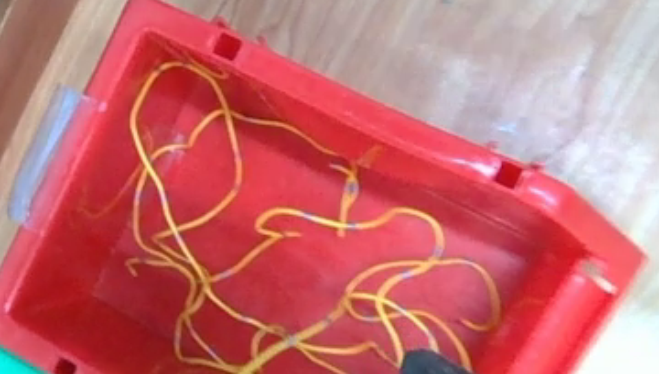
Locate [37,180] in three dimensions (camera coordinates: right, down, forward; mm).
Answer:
(-92, -2, 238)

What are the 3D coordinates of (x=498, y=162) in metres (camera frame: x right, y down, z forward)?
(0.045, -0.006, 0.234)

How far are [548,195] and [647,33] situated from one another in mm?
108

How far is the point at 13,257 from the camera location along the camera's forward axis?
0.237 meters

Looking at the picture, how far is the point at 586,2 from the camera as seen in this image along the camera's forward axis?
31.2 cm

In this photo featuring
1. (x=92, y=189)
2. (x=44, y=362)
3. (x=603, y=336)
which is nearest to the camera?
(x=44, y=362)

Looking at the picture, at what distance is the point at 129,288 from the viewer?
31.1cm

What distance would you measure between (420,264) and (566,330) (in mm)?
60

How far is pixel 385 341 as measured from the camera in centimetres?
30.7

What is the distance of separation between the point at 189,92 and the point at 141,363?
0.109 m

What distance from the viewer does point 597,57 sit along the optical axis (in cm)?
31.1

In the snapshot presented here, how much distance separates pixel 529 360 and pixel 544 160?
8.1cm

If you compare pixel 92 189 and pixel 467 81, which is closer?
pixel 92 189

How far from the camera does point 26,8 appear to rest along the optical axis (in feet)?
0.926

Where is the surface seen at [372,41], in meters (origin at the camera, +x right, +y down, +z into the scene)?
(0.014, -0.055, 0.315)

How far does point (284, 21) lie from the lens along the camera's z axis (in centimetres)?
31.7

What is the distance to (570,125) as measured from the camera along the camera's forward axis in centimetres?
31.1

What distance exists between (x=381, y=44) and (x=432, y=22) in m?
0.020

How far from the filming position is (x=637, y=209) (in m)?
0.309

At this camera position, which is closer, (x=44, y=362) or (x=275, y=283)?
(x=44, y=362)

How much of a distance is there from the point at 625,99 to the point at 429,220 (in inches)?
3.16

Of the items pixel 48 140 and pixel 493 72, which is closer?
pixel 48 140

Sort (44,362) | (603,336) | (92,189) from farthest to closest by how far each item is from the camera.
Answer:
(603,336) → (92,189) → (44,362)
